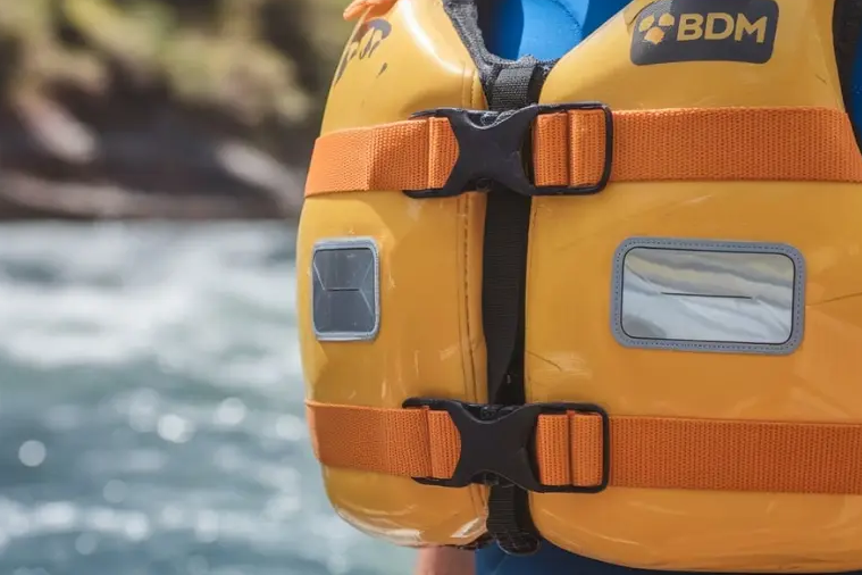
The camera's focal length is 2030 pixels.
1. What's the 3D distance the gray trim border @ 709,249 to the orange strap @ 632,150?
About 6.6 centimeters
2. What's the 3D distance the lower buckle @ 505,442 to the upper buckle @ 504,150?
About 14.7 centimeters
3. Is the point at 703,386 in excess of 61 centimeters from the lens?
Yes
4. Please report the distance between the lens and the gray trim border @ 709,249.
About 96.5 centimeters
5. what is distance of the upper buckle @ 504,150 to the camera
About 101.7 centimeters
